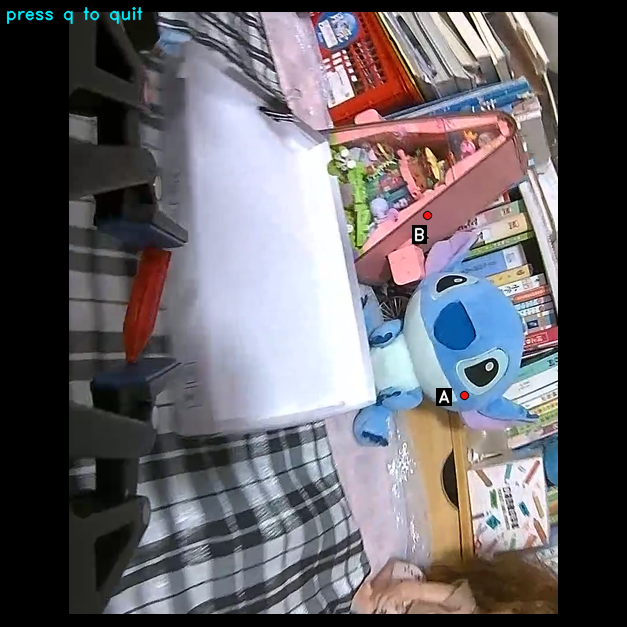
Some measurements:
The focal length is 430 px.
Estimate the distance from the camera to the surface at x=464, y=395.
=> 400mm
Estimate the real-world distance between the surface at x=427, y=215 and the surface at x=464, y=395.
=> 189mm
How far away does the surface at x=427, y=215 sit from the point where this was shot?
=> 441mm
